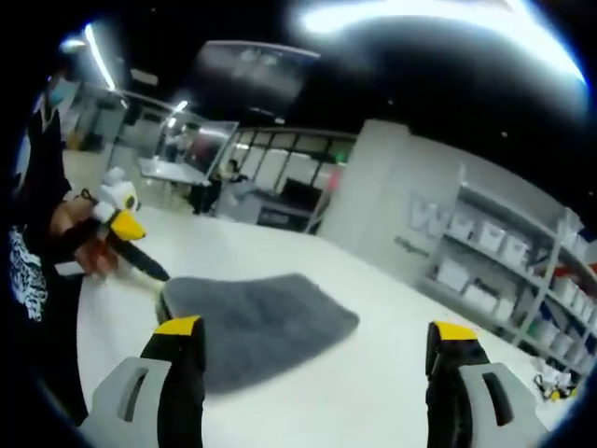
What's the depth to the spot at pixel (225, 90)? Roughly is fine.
0.6m
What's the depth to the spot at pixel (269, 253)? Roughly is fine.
0.6m
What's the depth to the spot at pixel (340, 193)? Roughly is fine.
3.4m
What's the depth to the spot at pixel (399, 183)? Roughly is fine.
2.8m
